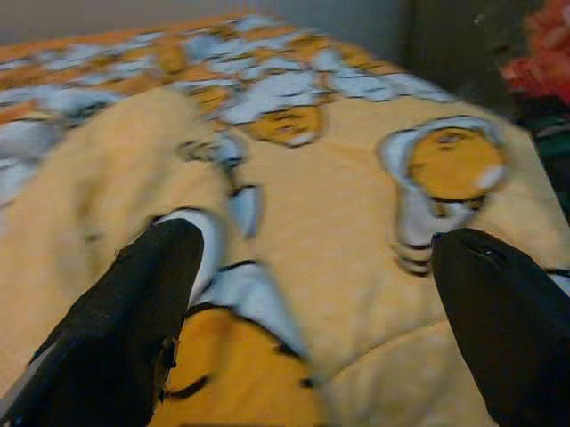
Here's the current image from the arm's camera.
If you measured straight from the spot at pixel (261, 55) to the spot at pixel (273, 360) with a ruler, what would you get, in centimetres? 73.6cm.
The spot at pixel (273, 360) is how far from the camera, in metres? 0.242m.
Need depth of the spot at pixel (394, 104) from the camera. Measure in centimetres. 53.7cm.
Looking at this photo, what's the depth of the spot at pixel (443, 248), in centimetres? 9.7cm.
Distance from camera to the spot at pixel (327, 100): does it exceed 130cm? No.
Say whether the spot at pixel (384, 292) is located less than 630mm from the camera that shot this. Yes.
